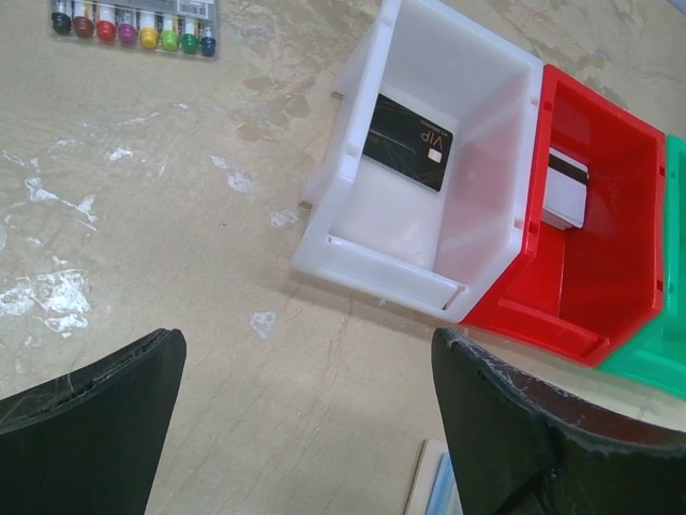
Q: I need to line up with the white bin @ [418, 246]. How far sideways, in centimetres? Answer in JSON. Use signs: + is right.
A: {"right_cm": 7.3}
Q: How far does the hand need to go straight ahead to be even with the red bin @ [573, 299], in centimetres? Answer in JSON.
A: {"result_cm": 14.0}
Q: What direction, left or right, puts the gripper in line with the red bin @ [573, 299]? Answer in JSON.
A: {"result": "right"}
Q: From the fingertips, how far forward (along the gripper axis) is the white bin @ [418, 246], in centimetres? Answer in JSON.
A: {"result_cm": 15.3}
